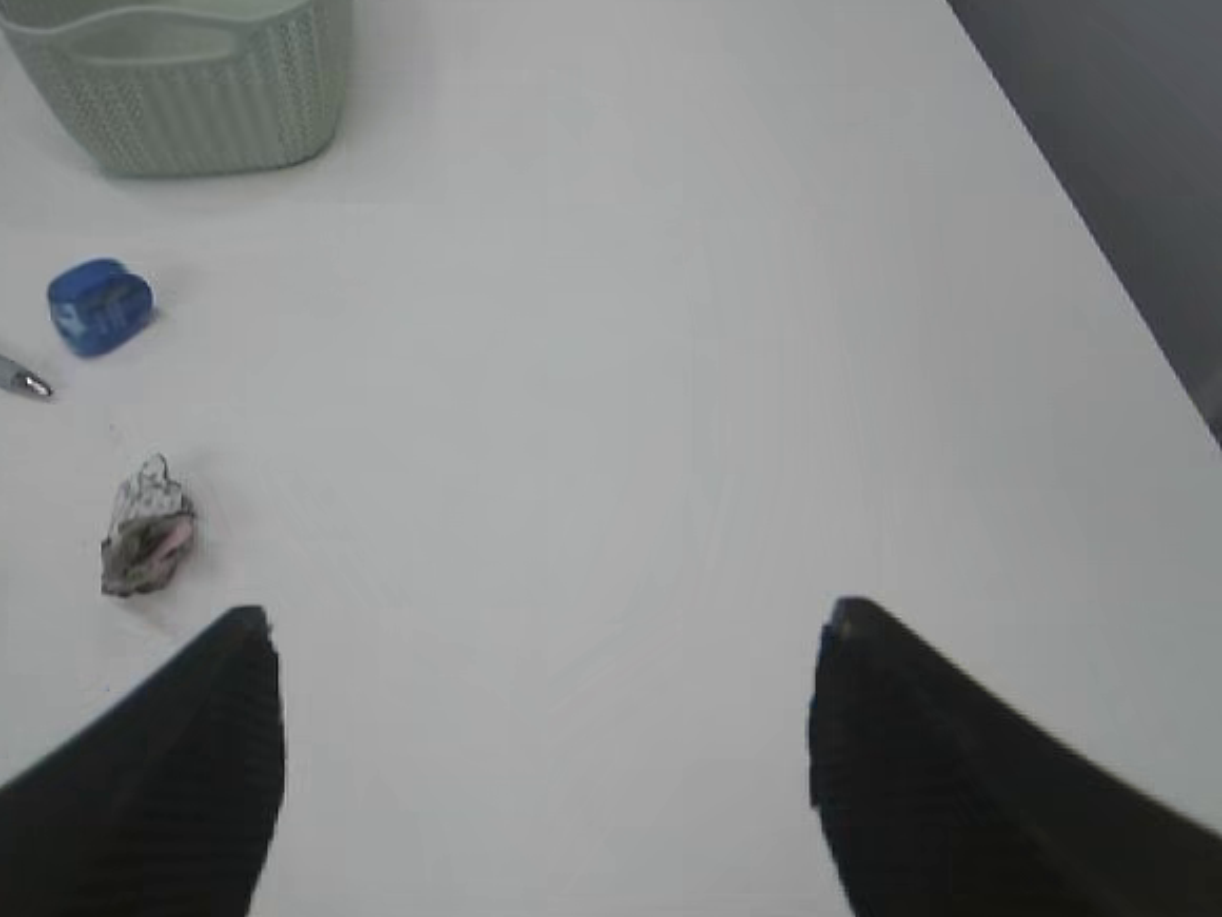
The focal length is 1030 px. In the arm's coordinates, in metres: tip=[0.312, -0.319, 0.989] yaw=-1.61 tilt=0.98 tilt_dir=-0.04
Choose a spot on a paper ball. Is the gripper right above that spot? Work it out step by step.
Paper ball: pixel (150, 525)
Where the gripper would land: (531, 900)
Error right in the image ≈ -0.132 m
Error up in the image ≈ 0.121 m
Image right, in the arm's axes = (cos(yaw), sin(yaw)) = (cos(-1.61), sin(-1.61)) = (-0.039, -0.999)
Image up, in the arm's axes = (-sin(yaw), cos(yaw)) = (0.999, -0.039)
Move = error right · image right + error up · image up = -0.132 · (-0.039, -0.999) + 0.121 · (0.999, -0.039) = (0.126, 0.127) m
New position = tip + move = (0.312, -0.319) + (0.126, 0.127) = (0.438, -0.192) m
Length of the move = √(0.126² + 0.127²) = 0.179 m
Lined up (within 0.02 m)? 0.179 ≥ 0.02, so no
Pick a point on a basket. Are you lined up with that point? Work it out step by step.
Basket: pixel (180, 36)
Where the gripper would land: (531, 900)
Error right in the image ≈ -0.147 m
Error up in the image ≈ 0.338 m
Image right, in the arm's axes = (cos(yaw), sin(yaw)) = (cos(-1.61), sin(-1.61)) = (-0.039, -0.999)
Image up, in the arm's axes = (-sin(yaw), cos(yaw)) = (0.999, -0.039)
Move = error right · image right + error up · image up = -0.147 · (-0.039, -0.999) + 0.338 · (0.999, -0.039) = (0.343, 0.134) m
New position = tip + move = (0.312, -0.319) + (0.343, 0.134) = (0.655, -0.185) m
Length of the move = √(0.343² + 0.134²) = 0.368 m
Lined up (within 0.02 m)? 0.368 ≥ 0.02, so no
